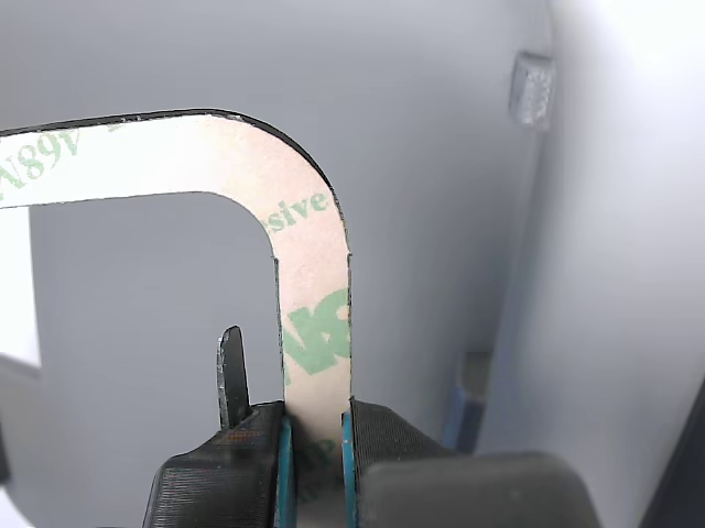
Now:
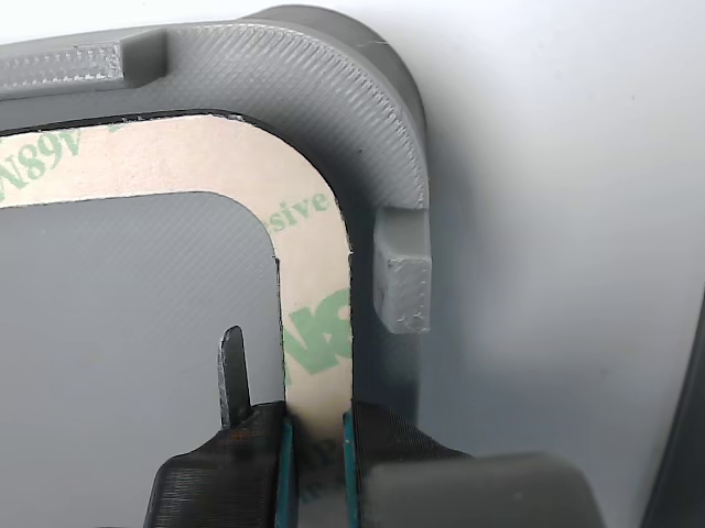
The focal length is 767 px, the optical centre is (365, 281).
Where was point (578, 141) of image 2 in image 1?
[669, 65]
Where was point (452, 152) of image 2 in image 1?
[570, 54]
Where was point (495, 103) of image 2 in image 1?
[607, 23]
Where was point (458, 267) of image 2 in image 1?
[563, 149]
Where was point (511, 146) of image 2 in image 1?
[616, 59]
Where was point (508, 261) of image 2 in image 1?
[603, 151]
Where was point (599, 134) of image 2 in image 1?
[685, 63]
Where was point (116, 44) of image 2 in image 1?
out of view
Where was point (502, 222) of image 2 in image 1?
[602, 118]
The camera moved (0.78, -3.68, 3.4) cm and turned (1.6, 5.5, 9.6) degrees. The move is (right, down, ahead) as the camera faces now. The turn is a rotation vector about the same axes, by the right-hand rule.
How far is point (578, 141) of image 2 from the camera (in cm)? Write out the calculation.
Same point in image 1: (669, 65)
Lens distortion: too large to triangulate
Depth ~ 16.9 cm
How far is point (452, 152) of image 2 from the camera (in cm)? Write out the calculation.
Same point in image 1: (570, 54)
Lens distortion: too large to triangulate
Depth ~ 17.2 cm
